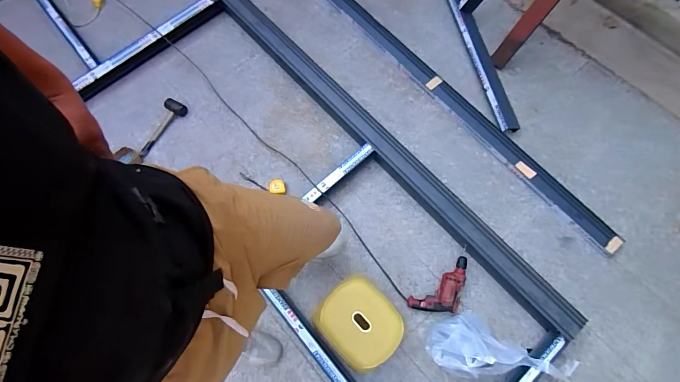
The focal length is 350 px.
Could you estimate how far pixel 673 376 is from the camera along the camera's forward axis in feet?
4.30

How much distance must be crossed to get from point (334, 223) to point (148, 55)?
1559 millimetres

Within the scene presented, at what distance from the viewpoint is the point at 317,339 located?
1333 millimetres

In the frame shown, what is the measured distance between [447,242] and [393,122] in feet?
2.01

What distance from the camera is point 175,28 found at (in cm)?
177.6

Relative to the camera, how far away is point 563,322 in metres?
1.29

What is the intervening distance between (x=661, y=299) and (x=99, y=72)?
272.1 centimetres

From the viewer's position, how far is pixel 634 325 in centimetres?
137.3

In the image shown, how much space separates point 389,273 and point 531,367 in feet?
1.95

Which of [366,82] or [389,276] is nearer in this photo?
[389,276]

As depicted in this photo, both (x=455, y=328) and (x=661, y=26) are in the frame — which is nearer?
(x=455, y=328)

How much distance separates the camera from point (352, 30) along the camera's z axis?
1.80 meters

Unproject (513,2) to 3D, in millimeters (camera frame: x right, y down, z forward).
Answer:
(941, -1022, 1886)

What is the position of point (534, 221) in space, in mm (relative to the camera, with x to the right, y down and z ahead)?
(838, 134, 1504)

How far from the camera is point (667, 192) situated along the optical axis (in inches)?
61.32

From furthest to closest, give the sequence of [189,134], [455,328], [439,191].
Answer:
[189,134] → [439,191] → [455,328]

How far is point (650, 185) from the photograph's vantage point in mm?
1570

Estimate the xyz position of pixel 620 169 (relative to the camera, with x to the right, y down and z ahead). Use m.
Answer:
(1.280, -0.097, 1.591)

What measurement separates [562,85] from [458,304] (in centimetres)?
120.8

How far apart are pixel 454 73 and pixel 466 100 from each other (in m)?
0.17

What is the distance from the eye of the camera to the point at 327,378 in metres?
1.30

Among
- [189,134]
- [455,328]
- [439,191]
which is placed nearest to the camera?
[455,328]

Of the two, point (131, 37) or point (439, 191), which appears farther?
point (131, 37)
